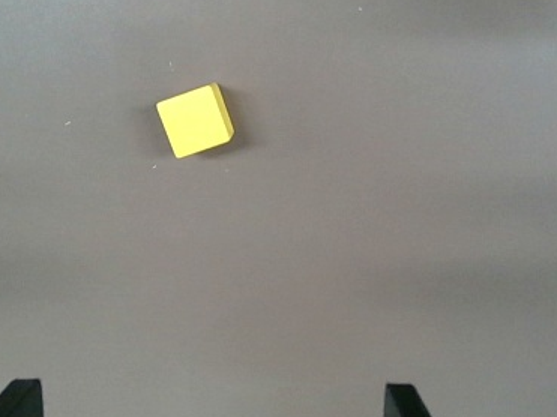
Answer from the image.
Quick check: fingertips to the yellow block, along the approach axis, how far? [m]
0.325m
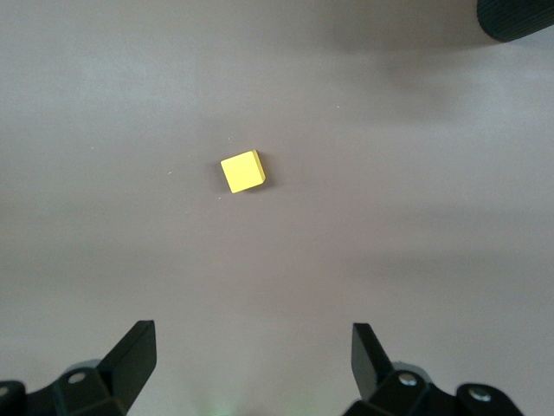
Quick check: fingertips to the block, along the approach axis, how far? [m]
0.325m
